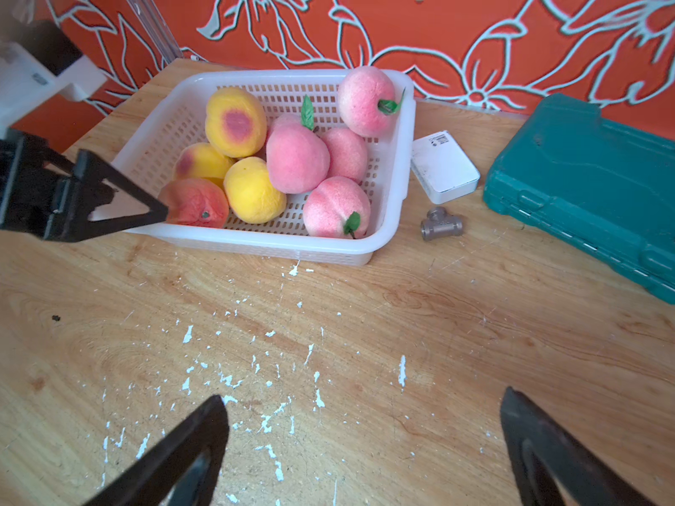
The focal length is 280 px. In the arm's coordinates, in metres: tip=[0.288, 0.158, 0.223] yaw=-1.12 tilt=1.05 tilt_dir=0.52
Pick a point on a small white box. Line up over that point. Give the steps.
Small white box: at (448, 176)
Going straight down, the gripper lands at: (388, 433)
Gap right in the image ≈ 0.091 m
Gap up in the image ≈ 0.280 m
Image right, in the arm's axes = (cos(yaw), sin(yaw)) = (cos(-1.12), sin(-1.12)) = (0.436, -0.900)
Image up, in the arm's axes = (-sin(yaw), cos(yaw)) = (0.900, 0.436)
Move = gap right × image right + gap up × image up = 0.091 × (0.436, -0.900) + 0.280 × (0.900, 0.436) = (0.292, 0.040) m
Goal = tip + move = (0.288, 0.158) + (0.292, 0.040) = (0.580, 0.198) m
Length of the move = √(0.292² + 0.040²) = 0.295 m
Already lined up (within 0.02 m)? 0.295 ≥ 0.02, so no
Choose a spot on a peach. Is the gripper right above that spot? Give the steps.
Peach: at (338, 197)
Going straight down, the gripper lands at: (388, 433)
Gap right in the image ≈ -0.046 m
Gap up in the image ≈ 0.207 m
Image right, in the arm's axes = (cos(yaw), sin(yaw)) = (cos(-1.12), sin(-1.12)) = (0.436, -0.900)
Image up, in the arm's axes = (-sin(yaw), cos(yaw)) = (0.900, 0.436)
Move = gap right × image right + gap up × image up = -0.046 × (0.436, -0.900) + 0.207 × (0.900, 0.436) = (0.166, 0.132) m
Goal = tip + move = (0.288, 0.158) + (0.166, 0.132) = (0.454, 0.290) m
Length of the move = √(0.166² + 0.132²) = 0.212 m
Lined up (within 0.02 m)? 0.212 ≥ 0.02, so no
